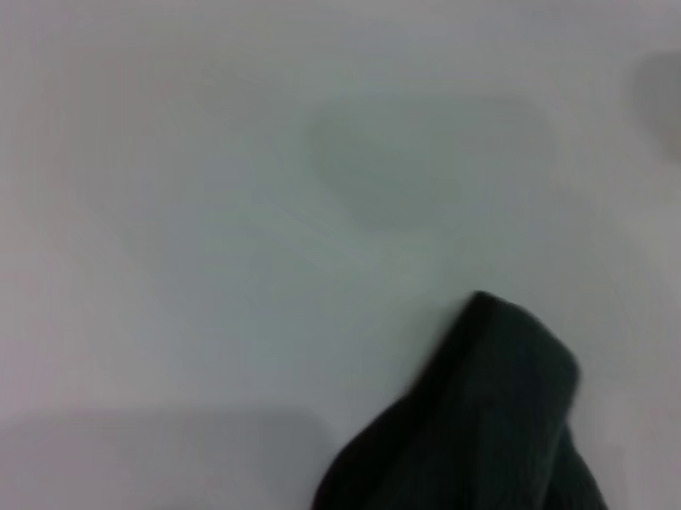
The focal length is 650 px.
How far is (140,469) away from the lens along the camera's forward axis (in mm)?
190

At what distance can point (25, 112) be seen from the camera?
0.242m

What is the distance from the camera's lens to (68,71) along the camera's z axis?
25.3cm

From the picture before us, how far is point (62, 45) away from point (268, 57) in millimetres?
81

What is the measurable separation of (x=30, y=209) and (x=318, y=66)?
0.126 m

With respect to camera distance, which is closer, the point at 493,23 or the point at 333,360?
the point at 333,360

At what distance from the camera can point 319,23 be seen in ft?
0.933

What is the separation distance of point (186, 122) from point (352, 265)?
8.6 centimetres

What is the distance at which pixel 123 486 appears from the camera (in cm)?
18.8

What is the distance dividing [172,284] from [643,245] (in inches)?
6.99

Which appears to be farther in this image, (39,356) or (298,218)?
(298,218)

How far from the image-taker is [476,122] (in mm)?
271

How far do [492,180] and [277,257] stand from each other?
0.093m

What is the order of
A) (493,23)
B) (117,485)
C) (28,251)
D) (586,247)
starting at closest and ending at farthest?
(117,485) < (28,251) < (586,247) < (493,23)

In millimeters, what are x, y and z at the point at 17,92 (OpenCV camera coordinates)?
(-118, -62, 245)

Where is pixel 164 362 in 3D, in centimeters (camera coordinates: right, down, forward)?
(-5.3, 3.3, 20.6)

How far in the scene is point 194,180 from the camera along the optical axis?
9.39 inches

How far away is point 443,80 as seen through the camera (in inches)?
10.99

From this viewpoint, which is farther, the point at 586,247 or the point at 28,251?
the point at 586,247

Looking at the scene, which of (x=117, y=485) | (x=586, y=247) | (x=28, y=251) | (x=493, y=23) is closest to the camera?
(x=117, y=485)

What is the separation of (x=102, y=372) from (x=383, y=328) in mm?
91

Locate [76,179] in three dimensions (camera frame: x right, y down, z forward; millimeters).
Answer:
(-91, -28, 232)

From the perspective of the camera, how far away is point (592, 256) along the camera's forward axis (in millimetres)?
247
